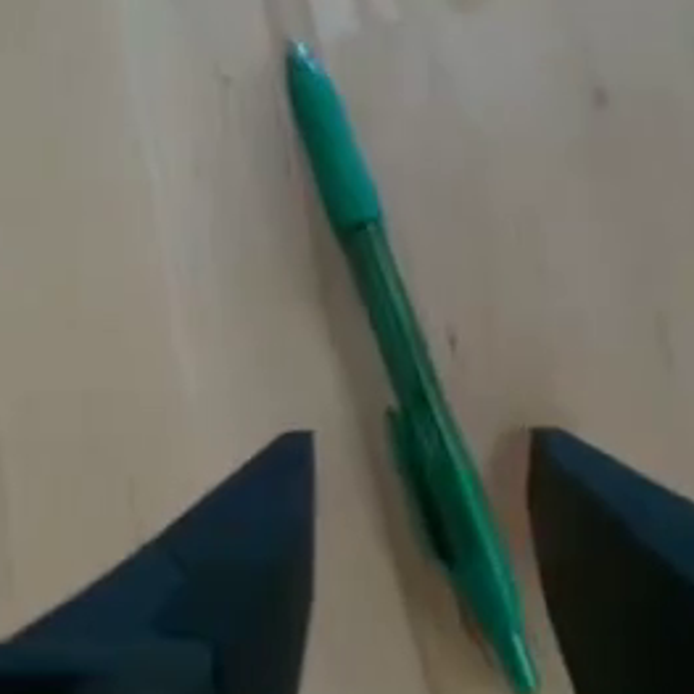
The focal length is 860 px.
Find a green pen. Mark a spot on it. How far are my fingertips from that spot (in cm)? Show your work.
Where the fingertips would meet: pixel (434, 464), depth ≈ 10.9 cm
Green pen: pixel (431, 452), depth ≈ 17.3 cm
Forward = object depth − fingertip depth = 17.3 − 10.9 = 6.4 cm
Right of the fingertips ≈ 0.6 cm
Down from the fingertips ≈ 0.9 cm
Distance = √(forward² + right² + down²) = √(6.4² + 0.6² + 0.9²) = 6.5 cm
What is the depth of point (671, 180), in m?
0.180
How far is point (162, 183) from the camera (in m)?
0.192
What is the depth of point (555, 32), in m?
0.187
